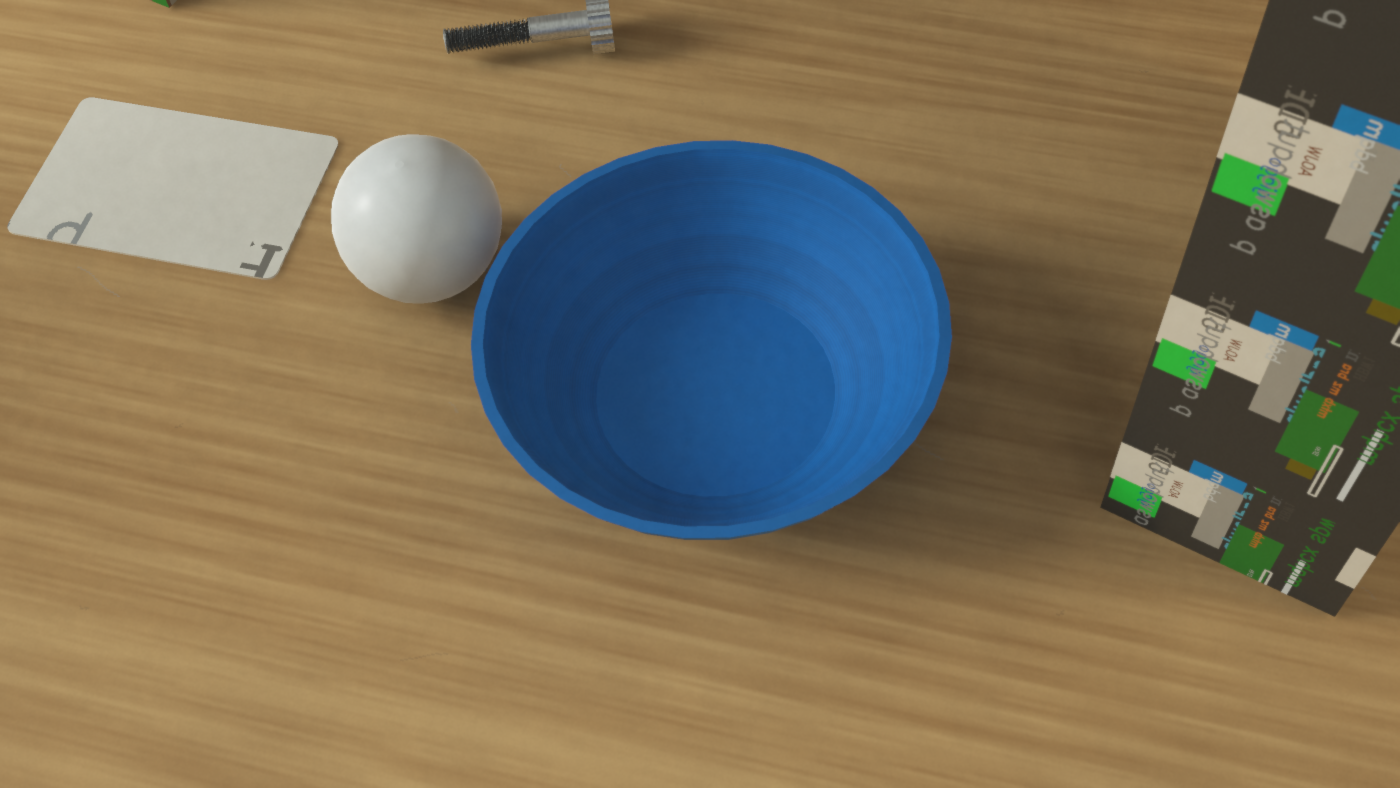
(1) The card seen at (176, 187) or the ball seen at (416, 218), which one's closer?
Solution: the ball
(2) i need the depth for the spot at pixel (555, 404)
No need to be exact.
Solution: 0.42 metres
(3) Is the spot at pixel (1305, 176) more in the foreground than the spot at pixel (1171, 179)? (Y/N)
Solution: Y
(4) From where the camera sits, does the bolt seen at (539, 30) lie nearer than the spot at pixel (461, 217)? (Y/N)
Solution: N
